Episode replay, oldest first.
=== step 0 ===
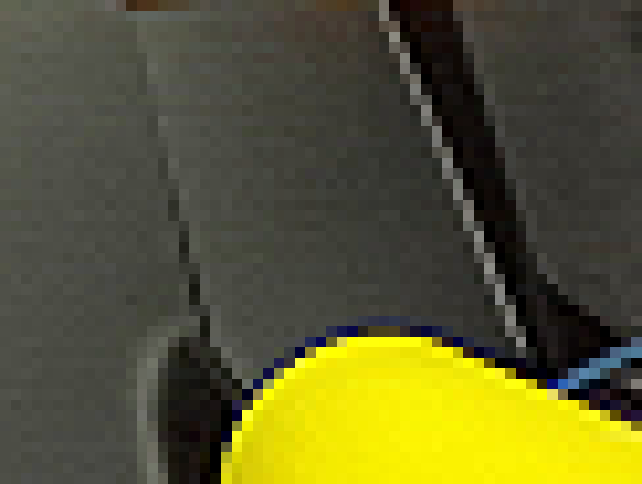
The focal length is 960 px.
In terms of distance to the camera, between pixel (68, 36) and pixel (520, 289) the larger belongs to pixel (520, 289).
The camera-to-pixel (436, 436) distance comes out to 156 mm.
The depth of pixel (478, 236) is 562 mm.
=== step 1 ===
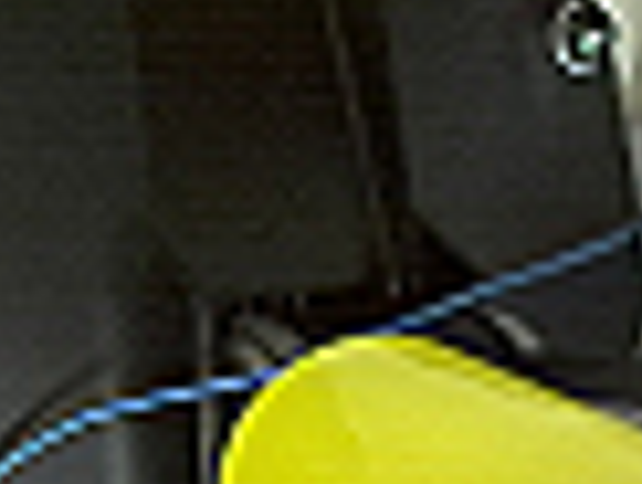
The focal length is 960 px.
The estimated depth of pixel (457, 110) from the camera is 691 mm.
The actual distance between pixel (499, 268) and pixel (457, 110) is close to 111 mm.
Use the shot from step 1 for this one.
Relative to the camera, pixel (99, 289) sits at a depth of 494 mm.
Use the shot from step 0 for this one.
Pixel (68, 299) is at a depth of 421 mm.
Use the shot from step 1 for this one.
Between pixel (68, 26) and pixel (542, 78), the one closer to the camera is pixel (68, 26).
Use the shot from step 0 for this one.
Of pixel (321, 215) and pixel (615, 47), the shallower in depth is pixel (321, 215).
